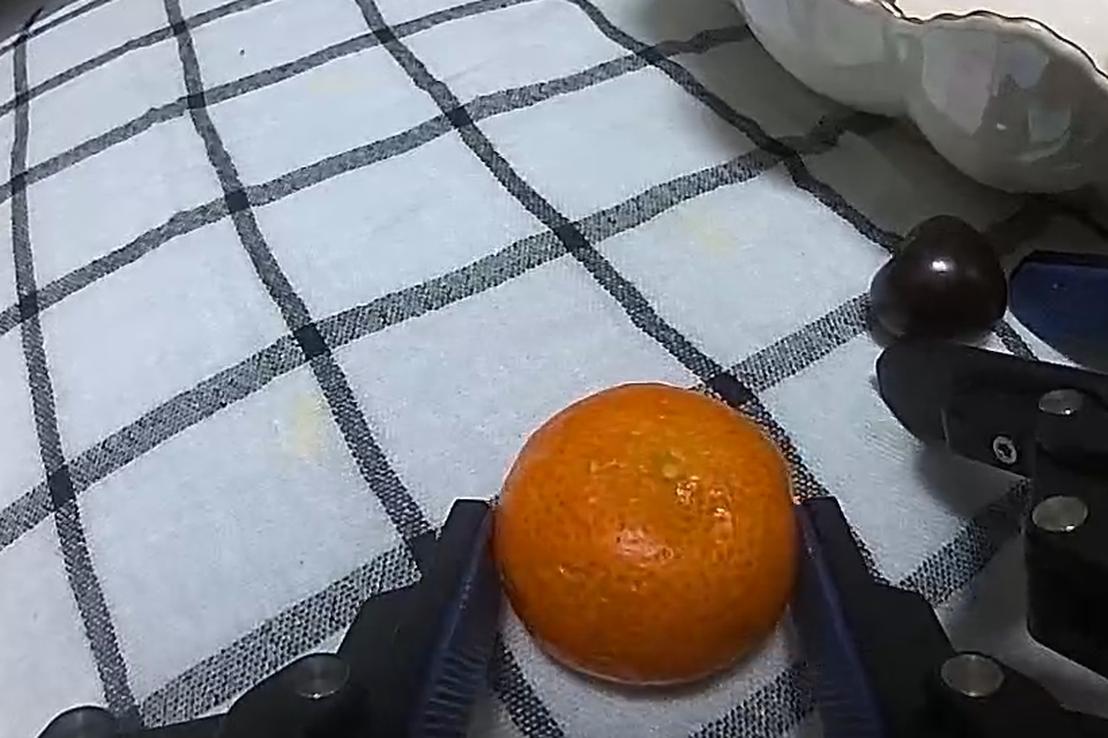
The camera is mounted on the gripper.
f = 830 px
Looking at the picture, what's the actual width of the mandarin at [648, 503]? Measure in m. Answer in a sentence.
The breadth of the mandarin at [648, 503] is about 0.041 meters.
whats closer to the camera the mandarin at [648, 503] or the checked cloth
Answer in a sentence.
Between the mandarin at [648, 503] and the checked cloth, the one more in the foreground is the mandarin.
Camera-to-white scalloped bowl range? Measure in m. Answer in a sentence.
Seen from the camera, the white scalloped bowl lies at a depth of 0.129 meters.
